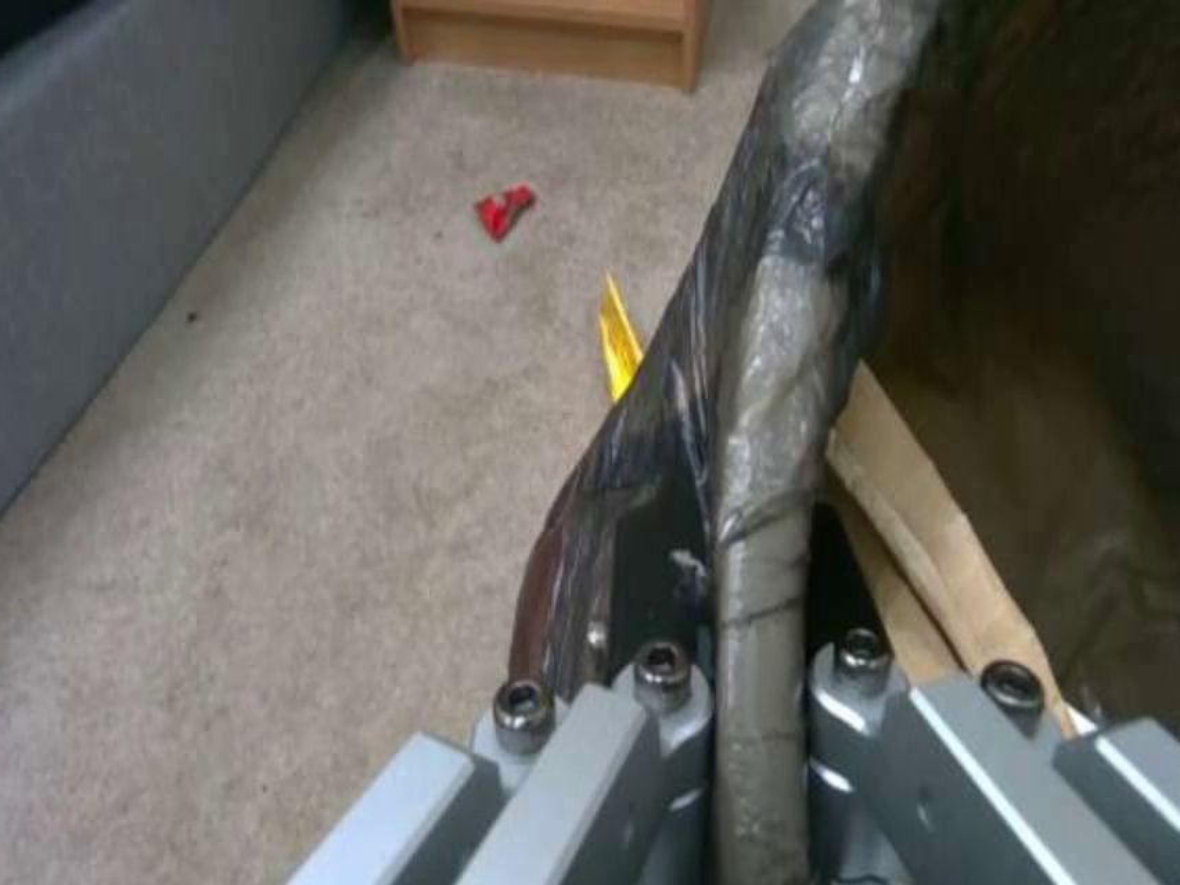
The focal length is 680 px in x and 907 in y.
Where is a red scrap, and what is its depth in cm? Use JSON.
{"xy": [497, 209], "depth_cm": 71.9}
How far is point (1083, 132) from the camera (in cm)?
16.1
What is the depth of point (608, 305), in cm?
57.6
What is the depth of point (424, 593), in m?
0.487
